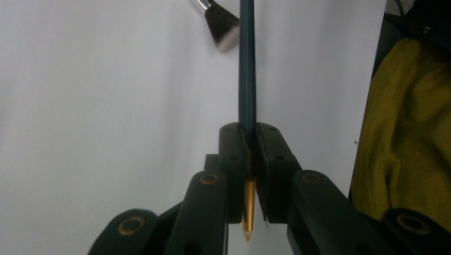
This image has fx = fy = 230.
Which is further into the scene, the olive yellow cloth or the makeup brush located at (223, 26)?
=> olive yellow cloth
